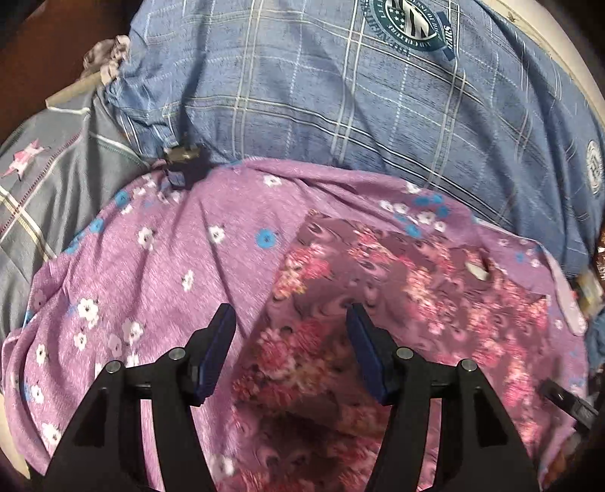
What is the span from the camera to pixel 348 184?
265mm

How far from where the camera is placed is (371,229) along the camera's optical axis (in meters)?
0.237

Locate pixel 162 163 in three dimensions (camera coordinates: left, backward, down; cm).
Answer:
(20.0, -30.3, -13.0)

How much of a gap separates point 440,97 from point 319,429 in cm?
38.2

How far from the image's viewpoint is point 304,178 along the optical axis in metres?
0.280

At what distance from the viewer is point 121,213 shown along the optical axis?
228mm

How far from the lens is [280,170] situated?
0.288 meters

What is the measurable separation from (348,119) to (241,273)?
227 mm

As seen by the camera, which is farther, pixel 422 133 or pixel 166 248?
pixel 422 133

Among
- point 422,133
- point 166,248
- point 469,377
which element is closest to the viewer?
point 469,377

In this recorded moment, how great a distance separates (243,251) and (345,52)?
281 millimetres

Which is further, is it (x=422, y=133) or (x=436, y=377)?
(x=422, y=133)

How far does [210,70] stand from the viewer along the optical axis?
0.836ft

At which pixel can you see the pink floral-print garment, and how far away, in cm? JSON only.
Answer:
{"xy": [397, 295], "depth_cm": 17.1}

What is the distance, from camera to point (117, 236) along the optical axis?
0.684 feet

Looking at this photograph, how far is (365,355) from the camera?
0.276 feet

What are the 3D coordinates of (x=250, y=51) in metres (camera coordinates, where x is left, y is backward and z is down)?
(0.057, -0.234, -0.272)

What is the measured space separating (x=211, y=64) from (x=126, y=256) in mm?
289
